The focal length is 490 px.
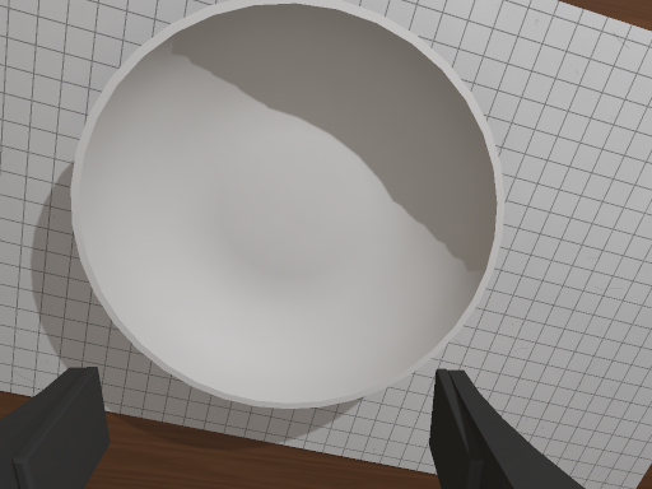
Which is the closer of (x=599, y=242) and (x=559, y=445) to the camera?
(x=599, y=242)

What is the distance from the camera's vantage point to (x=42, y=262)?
0.749ft

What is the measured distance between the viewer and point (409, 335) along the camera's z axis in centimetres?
21.8

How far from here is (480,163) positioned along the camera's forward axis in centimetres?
18.8

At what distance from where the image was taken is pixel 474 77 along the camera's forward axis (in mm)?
207

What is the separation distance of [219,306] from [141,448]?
106 mm

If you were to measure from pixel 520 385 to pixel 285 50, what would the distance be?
0.667 ft

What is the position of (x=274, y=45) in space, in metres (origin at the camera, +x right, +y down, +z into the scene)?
(-0.019, -0.074, 0.183)

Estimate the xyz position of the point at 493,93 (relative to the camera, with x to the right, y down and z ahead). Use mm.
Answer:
(71, -64, 209)

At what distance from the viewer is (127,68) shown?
166 mm

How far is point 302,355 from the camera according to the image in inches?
8.99

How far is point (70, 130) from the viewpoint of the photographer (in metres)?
0.208

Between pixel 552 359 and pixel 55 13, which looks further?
pixel 552 359

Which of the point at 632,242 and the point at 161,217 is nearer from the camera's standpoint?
the point at 161,217

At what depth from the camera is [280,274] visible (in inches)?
9.05

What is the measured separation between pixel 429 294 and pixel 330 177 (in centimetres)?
6.8

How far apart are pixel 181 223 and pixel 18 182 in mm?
73
